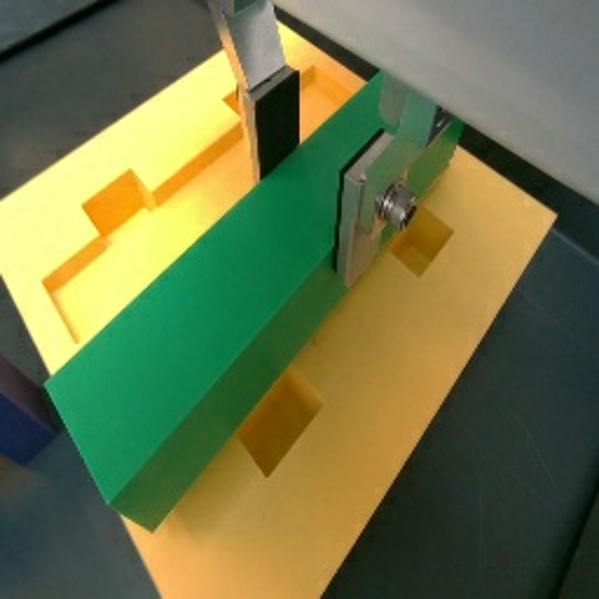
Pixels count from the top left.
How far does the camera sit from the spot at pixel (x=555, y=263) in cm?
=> Approximately 25.2 cm.
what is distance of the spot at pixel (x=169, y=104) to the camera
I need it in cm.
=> 24.3 cm.
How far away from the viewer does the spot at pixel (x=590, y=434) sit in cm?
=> Roughly 20.3 cm.
